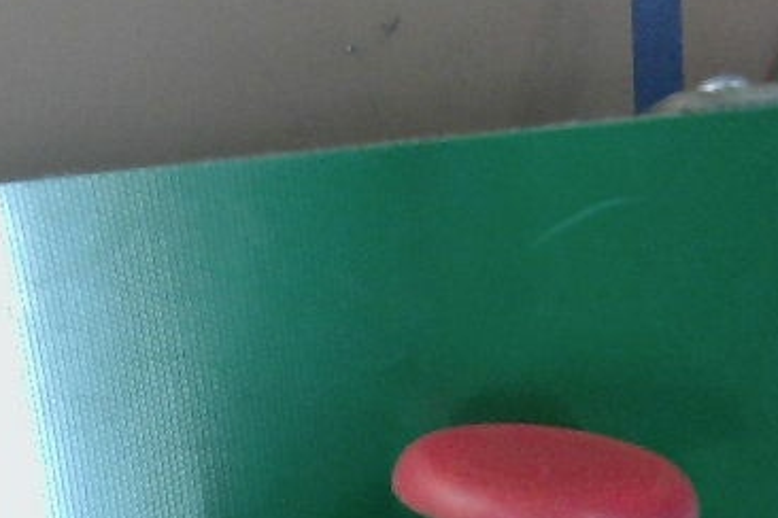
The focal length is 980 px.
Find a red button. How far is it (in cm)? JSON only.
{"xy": [551, 502], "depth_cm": 12.8}
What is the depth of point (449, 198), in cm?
14.3
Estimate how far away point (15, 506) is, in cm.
15.4
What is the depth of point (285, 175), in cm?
14.3
